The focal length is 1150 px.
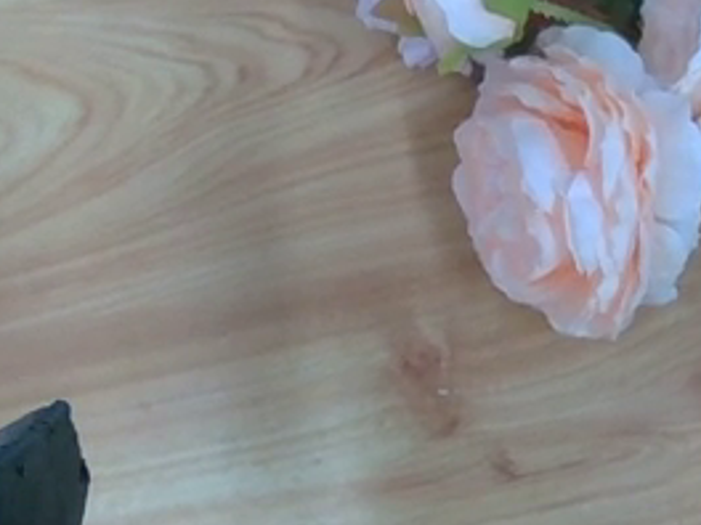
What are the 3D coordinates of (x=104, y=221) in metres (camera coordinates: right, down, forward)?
(-0.067, -0.011, 0.320)

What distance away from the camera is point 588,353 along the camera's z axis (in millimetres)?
313

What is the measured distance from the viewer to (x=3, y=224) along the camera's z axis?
32.0 cm

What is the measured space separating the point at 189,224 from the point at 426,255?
0.065 metres

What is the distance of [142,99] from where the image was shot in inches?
12.68

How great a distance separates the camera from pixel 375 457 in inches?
12.29

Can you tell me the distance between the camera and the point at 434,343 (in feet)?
1.031

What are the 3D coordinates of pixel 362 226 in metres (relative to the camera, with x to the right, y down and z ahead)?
(0.004, -0.010, 0.317)

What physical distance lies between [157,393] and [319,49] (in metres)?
0.105

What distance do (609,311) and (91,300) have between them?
140 mm

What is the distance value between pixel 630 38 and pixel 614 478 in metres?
0.118

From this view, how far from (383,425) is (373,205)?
0.061 metres

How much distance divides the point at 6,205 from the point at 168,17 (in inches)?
2.69

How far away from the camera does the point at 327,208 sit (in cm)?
31.8

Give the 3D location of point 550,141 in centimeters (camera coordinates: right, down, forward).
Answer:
(4.7, -2.8, 26.7)

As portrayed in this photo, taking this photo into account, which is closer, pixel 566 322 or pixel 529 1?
pixel 529 1

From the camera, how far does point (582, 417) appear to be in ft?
1.021

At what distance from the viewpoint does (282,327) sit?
1.036 ft

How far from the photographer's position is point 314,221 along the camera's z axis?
1.043 feet
